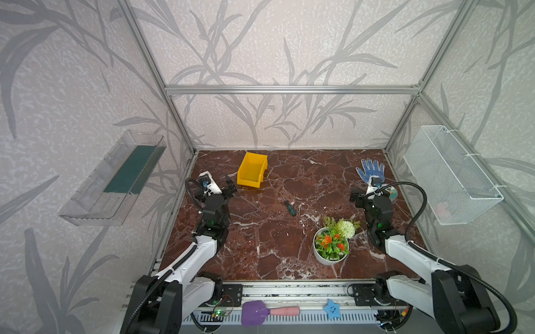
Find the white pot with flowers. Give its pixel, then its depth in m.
(330, 242), 0.689 m
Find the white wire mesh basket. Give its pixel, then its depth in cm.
(454, 194), 78.4 cm
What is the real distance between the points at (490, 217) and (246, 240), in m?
0.877
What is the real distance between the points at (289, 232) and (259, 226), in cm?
14.1
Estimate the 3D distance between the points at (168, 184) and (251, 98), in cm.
60.1
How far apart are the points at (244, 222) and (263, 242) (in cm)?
12.6
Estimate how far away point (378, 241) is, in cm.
64.5
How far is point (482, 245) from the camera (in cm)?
69.9
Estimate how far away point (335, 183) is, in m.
1.084
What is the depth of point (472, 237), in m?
0.730
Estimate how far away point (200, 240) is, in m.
0.580
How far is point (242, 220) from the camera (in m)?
0.949
